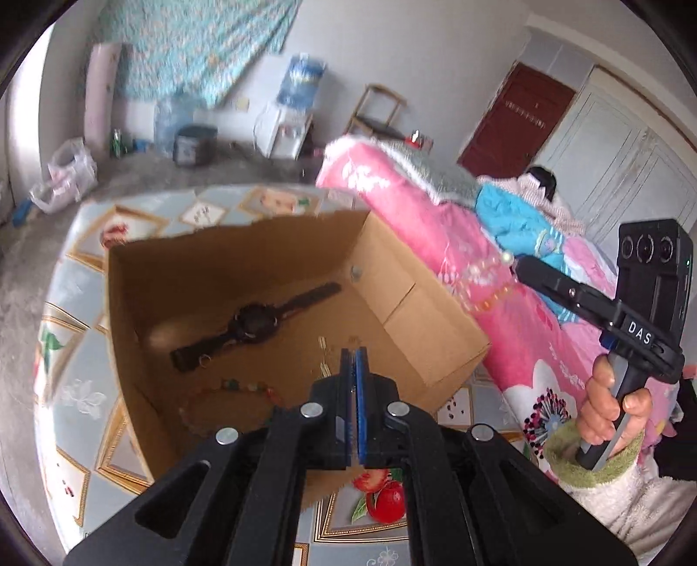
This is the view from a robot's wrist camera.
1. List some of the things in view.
Cardboard box, wristwatch, beaded bracelets, tablecloth, blankets, chair, water bottles
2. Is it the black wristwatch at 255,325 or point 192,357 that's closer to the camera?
point 192,357
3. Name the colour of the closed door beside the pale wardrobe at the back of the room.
The door is dark reddish-brown.
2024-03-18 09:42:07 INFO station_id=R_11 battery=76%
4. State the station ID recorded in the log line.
The station ID is R_11.
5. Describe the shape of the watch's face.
The watch's face is round.
